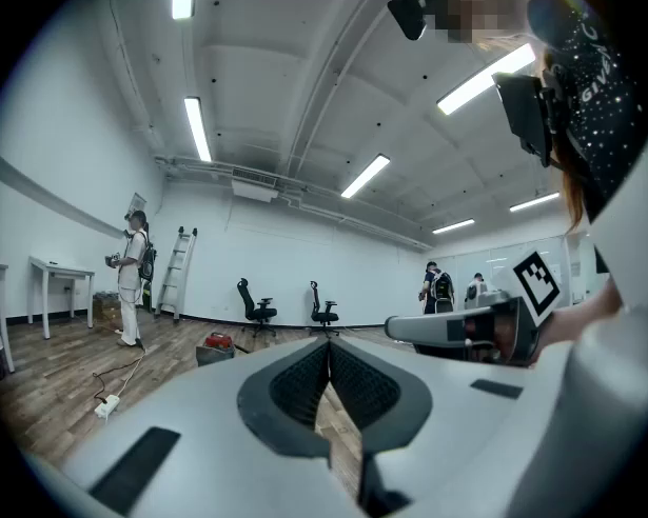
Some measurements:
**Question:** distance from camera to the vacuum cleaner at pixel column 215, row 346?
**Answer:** 1.21 meters.

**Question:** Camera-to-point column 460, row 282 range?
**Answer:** 4.08 meters.

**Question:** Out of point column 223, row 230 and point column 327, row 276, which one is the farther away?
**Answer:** Point column 327, row 276.

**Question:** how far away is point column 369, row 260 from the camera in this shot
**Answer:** 4.67 meters.

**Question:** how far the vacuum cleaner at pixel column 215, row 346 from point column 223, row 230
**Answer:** 2.86 meters.

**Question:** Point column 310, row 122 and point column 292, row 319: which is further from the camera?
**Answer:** Point column 292, row 319.

